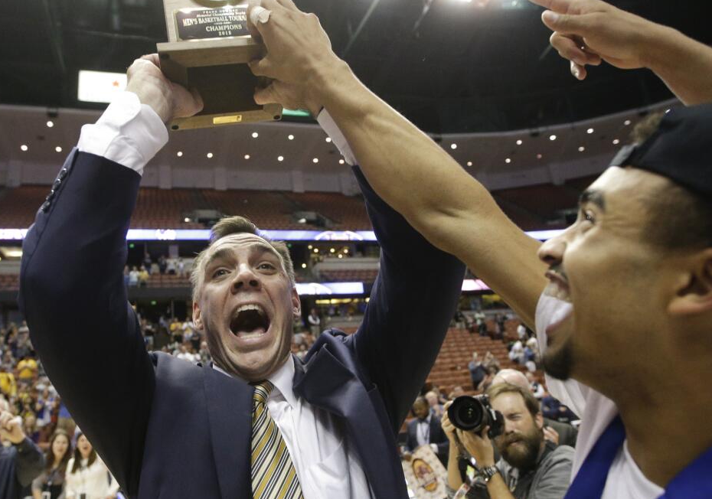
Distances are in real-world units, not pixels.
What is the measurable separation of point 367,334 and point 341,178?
75.1ft

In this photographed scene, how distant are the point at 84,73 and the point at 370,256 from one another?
40.1 ft

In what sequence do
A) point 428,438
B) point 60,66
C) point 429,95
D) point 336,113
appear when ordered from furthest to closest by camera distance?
point 429,95, point 60,66, point 428,438, point 336,113

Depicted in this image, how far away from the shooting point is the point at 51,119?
1693 centimetres

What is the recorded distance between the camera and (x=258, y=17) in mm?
1095

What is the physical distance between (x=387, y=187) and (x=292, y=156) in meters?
21.3

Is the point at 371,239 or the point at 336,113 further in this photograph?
the point at 371,239

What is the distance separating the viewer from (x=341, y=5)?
587 inches

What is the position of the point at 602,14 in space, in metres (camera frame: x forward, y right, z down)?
(0.97, 0.44, -0.42)

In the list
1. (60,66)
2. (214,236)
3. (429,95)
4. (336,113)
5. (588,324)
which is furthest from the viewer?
(429,95)

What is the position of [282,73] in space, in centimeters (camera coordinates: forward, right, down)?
(112, -15, -35)

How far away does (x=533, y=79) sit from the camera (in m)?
20.6

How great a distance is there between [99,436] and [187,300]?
1949cm

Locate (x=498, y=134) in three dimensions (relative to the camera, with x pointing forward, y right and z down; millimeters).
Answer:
(20671, 5338, -4327)

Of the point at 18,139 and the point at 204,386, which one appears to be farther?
the point at 18,139

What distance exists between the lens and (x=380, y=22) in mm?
15318

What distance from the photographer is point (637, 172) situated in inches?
26.7

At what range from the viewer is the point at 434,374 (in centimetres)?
1352

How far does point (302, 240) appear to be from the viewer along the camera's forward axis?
20.7 metres

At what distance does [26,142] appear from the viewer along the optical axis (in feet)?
61.5

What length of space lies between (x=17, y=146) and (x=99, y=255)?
21.4 meters

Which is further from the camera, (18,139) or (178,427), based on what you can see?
(18,139)

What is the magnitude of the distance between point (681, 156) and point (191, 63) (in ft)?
3.31
